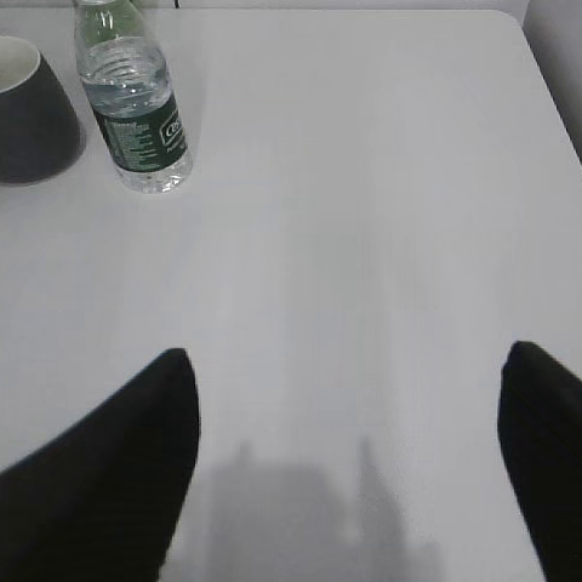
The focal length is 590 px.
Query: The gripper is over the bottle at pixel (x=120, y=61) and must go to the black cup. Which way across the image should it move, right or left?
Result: left
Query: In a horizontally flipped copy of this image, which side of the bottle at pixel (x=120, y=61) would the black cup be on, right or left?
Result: right
